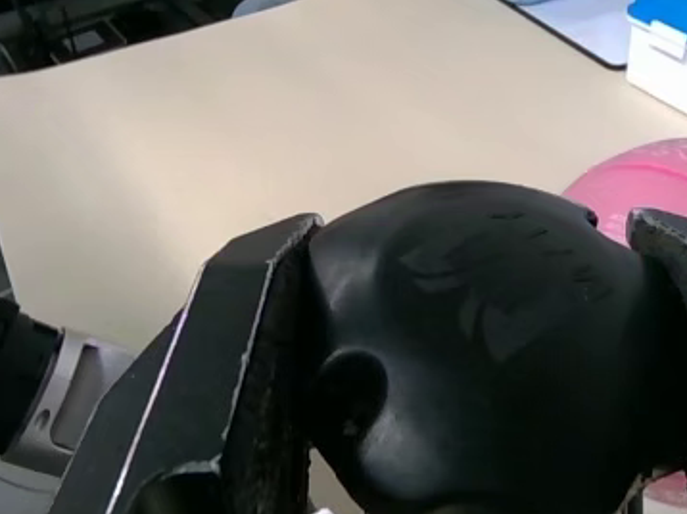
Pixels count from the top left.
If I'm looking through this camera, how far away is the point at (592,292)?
7.5 cm
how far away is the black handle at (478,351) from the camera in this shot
7.1 cm
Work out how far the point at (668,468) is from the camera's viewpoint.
7.5 cm
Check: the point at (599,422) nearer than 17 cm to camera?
yes
